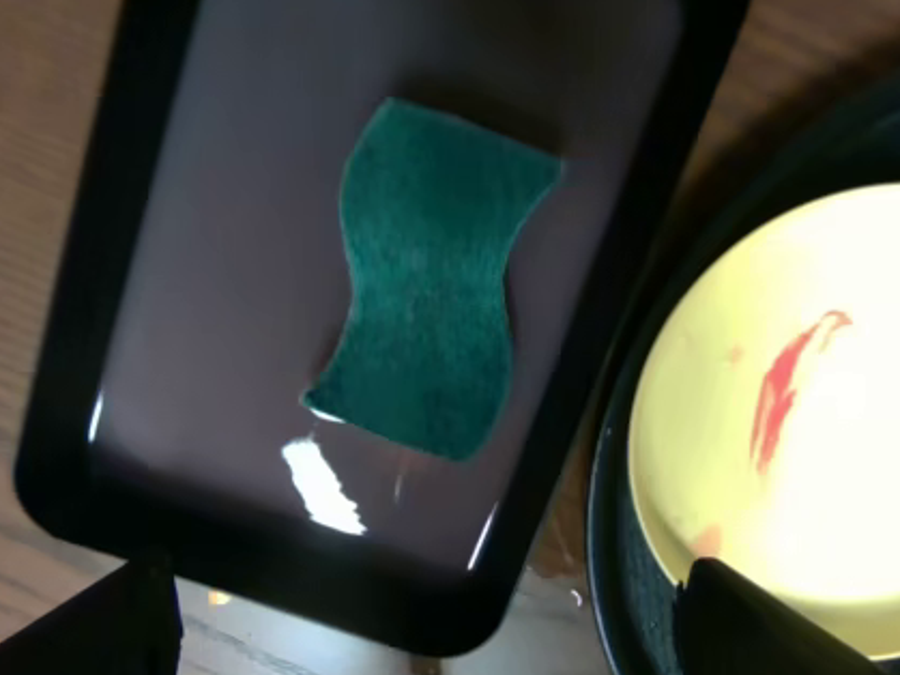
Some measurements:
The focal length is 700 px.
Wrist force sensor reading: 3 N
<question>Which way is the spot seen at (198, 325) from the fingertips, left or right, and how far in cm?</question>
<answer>left: 9.1</answer>
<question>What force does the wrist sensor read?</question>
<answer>The wrist sensor reads 3 N.</answer>
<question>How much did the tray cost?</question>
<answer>Can't tell from the photo</answer>
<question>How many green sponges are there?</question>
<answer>Just one</answer>
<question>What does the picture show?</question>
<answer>A wavy-edged green scrubber lies in a dark rectangular tray on a wooden surface, beside a pale yellow dish with red smears, with black gripper fingers at the bottom edge.</answer>
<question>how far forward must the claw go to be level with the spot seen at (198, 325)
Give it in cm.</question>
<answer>18.2</answer>
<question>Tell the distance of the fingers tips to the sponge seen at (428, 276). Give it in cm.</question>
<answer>16.1</answer>
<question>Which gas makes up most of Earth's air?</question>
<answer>Nitrogen makes up most of Earth's air.</answer>
